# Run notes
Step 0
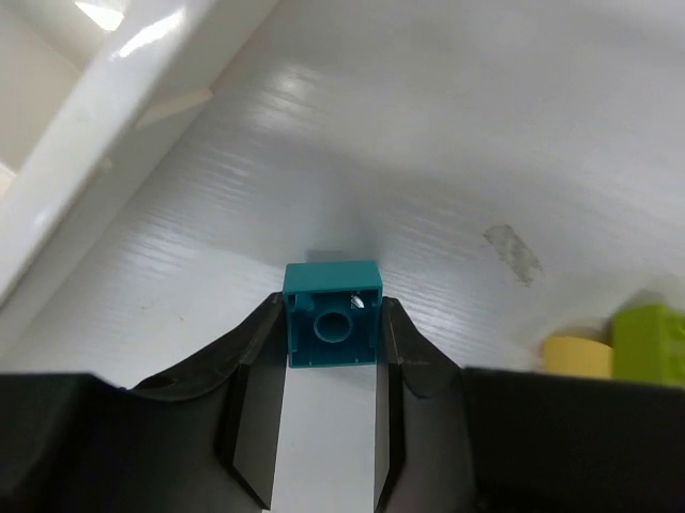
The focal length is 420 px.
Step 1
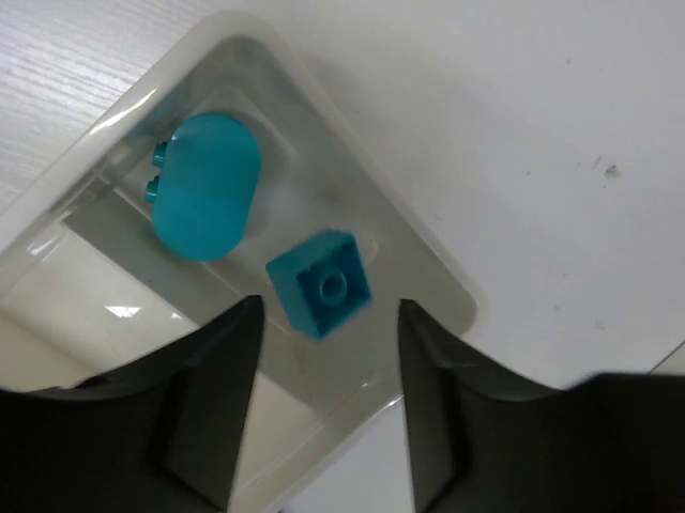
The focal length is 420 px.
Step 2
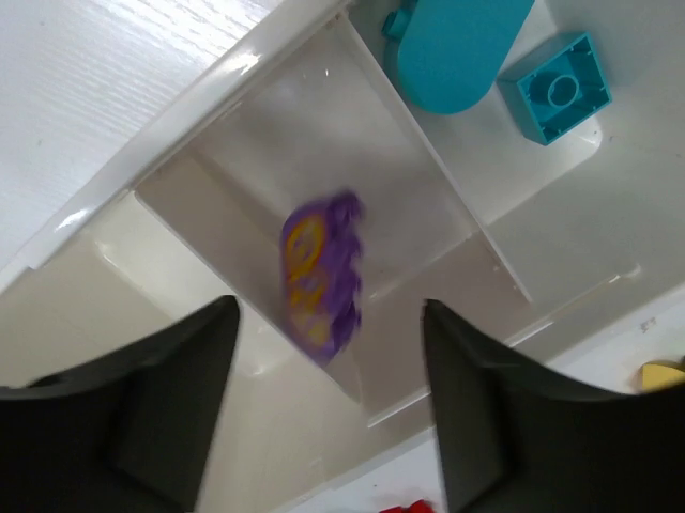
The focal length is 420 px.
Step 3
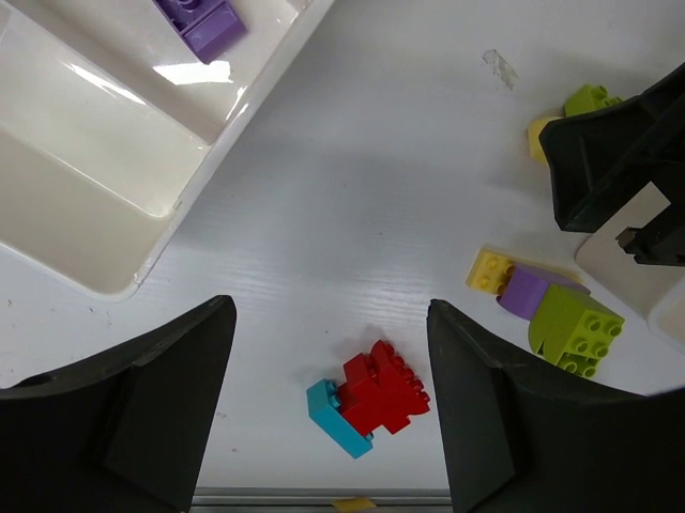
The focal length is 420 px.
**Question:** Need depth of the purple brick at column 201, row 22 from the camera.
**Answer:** 224 millimeters.

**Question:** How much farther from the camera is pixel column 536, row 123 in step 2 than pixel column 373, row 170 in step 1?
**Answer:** 45 millimeters.

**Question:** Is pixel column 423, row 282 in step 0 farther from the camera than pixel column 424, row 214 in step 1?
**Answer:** No.

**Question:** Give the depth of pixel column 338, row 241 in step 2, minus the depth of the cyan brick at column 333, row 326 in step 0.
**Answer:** 25 millimeters.

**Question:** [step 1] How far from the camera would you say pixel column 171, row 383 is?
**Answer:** 75 millimeters.

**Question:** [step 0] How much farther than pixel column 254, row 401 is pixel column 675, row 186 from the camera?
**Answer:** 56 millimeters.

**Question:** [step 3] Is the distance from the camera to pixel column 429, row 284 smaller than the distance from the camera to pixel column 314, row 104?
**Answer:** No.

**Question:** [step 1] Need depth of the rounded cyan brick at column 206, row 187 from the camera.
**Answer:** 176 millimeters.

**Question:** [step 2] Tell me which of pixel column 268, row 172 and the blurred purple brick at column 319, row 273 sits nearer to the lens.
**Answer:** The blurred purple brick at column 319, row 273.

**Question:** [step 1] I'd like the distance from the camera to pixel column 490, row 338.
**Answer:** 295 millimeters.

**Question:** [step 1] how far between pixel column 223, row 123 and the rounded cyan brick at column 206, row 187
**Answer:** 27 millimeters.

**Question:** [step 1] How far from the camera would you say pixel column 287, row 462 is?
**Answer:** 182 millimeters.

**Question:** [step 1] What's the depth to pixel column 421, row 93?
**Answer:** 221 millimeters.

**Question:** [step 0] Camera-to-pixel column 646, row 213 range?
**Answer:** 157 millimeters.

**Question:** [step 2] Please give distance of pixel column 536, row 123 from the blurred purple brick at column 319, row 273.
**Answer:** 112 millimeters.

